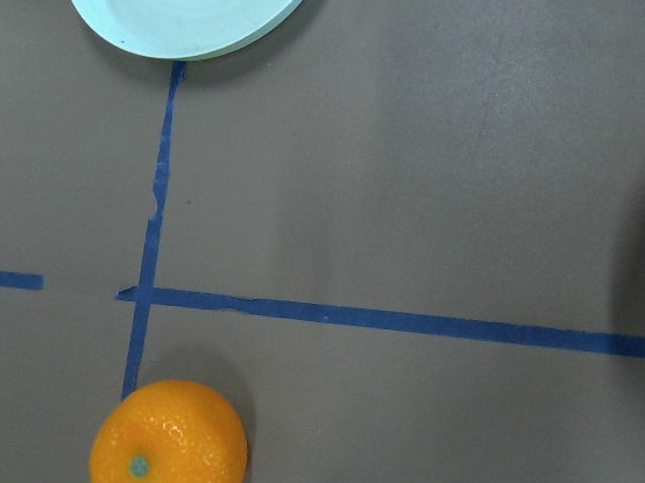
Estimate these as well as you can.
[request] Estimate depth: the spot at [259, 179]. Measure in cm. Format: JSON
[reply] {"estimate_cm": 31.5}
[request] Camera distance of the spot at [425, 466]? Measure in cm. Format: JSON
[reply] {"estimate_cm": 26.6}
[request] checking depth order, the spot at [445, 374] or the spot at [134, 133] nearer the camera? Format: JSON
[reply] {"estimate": "spot at [445, 374]"}
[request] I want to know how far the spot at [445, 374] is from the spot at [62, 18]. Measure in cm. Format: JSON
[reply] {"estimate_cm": 33.9}
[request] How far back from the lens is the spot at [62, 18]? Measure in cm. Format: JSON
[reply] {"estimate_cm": 37.2}
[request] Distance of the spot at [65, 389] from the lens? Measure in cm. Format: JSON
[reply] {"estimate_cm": 32.7}
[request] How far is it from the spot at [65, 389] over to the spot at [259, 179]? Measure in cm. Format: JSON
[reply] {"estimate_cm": 17.2}
